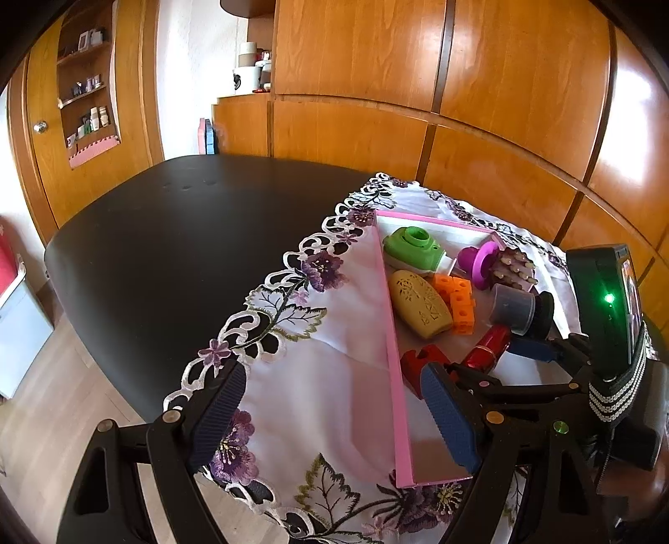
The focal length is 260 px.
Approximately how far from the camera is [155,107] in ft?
3.380

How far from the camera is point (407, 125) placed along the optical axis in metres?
0.430

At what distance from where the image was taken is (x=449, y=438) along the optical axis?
76 mm

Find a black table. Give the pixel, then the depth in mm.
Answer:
(167,251), 280 mm

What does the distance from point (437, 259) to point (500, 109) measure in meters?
0.400

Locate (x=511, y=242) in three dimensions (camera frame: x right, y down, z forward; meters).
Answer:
(0.303, -0.085, 0.353)

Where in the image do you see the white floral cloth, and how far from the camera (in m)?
(293,377), 0.178 m

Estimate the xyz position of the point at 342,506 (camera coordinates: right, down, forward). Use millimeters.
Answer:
(6, 131, 117)

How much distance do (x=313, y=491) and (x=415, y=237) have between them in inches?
9.77

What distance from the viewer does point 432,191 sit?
1.500 ft

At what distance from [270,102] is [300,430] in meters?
0.663

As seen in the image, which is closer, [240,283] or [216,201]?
[240,283]

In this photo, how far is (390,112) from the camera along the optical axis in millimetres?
424

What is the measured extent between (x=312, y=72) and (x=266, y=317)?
0.536 meters

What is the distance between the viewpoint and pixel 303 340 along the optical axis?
20.2cm

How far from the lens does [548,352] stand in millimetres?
158

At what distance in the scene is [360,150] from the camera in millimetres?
506

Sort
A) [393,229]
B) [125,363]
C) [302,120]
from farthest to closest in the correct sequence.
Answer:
[302,120] → [393,229] → [125,363]
